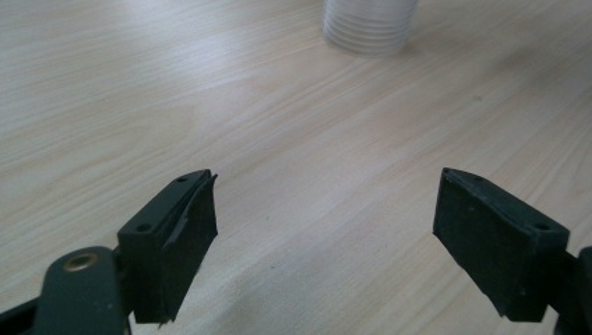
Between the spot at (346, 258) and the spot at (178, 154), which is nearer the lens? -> spot at (346, 258)
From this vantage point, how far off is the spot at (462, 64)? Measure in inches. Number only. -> 9.5
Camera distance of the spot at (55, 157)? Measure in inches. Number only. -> 6.6
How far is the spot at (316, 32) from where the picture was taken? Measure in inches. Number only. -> 10.1
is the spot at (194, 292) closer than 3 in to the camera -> No
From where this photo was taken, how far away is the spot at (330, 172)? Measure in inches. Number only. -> 6.8
